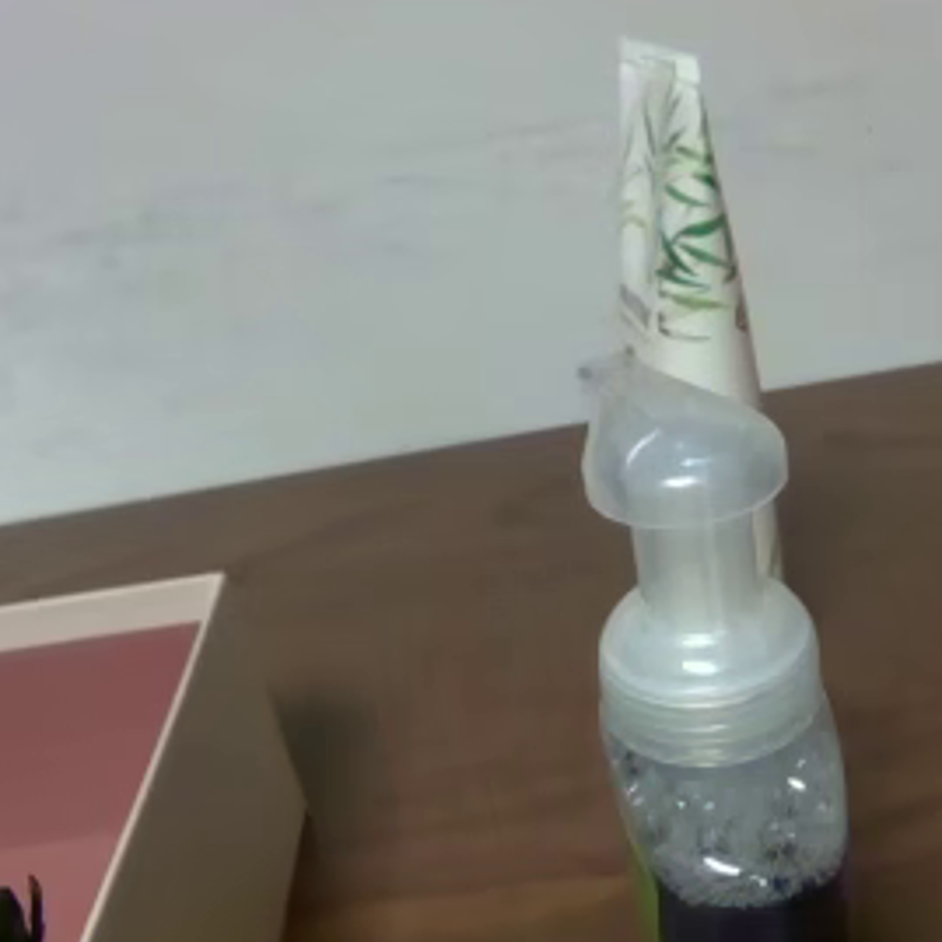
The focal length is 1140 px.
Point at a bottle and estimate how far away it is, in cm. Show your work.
Location: (712, 688)
Edges: (617, 787), (837, 746)
Apparent size = √((837 − 617)² + (787 − 746)²) = 224 px
True size ≈ 4.1 cm
Distance = focal length × true size / apparent size = 1140 × 4.1 / 224 = 20.9 cm
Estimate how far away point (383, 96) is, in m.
0.509
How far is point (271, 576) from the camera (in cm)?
52.3
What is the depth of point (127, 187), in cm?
51.8
